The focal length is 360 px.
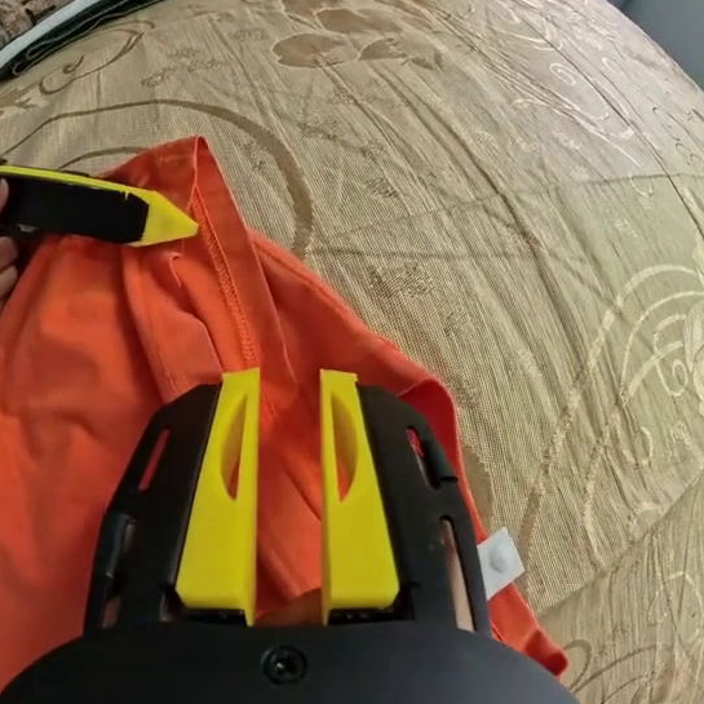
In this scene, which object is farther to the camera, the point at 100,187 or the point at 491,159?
the point at 491,159

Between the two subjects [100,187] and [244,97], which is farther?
[244,97]

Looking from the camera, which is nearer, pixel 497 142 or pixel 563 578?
pixel 563 578

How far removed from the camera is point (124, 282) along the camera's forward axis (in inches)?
7.71

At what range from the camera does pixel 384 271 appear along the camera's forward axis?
0.845 feet

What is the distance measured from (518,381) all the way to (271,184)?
9.37 inches

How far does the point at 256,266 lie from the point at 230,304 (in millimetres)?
29

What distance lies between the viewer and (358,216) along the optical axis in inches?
10.59

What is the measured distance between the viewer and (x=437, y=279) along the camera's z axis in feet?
0.863

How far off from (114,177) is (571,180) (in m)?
0.416

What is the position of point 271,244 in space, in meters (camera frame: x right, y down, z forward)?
(-0.052, -0.072, 0.233)

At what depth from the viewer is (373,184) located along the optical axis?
281 mm

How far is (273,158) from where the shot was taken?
27.7 cm

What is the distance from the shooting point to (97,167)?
25.2 cm

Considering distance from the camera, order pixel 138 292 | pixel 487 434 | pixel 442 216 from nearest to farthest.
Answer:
1. pixel 138 292
2. pixel 487 434
3. pixel 442 216

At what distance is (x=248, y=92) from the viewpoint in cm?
30.2

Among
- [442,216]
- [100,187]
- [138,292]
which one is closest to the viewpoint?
[100,187]

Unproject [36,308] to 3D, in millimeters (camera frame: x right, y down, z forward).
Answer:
(-200, -35, 176)

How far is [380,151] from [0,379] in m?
0.347

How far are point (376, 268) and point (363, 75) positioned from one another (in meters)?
0.244

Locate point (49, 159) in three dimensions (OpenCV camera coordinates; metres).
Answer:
(-0.284, -0.202, 0.249)

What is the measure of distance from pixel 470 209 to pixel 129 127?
0.321 m

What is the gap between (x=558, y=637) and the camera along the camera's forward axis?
0.202m
